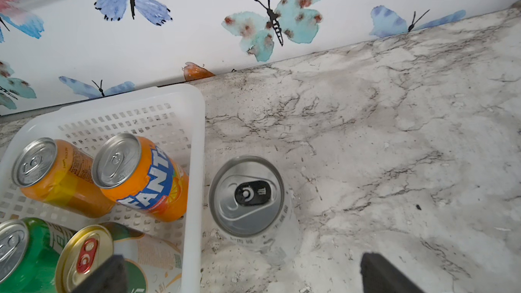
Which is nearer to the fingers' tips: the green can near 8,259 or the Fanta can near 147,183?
Fanta can
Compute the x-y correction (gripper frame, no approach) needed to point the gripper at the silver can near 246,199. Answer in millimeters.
5 right; 31 down
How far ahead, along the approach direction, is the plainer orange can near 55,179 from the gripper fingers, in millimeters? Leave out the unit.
154
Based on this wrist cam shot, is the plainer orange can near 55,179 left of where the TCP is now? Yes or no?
Yes
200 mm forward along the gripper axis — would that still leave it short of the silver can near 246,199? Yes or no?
No
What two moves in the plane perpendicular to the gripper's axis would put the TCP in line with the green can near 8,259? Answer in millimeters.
203 left; 110 down
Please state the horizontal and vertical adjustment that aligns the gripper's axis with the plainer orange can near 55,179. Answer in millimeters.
194 left; 80 down
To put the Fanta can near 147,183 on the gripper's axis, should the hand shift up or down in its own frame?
down
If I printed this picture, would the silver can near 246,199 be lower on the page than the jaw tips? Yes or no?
No
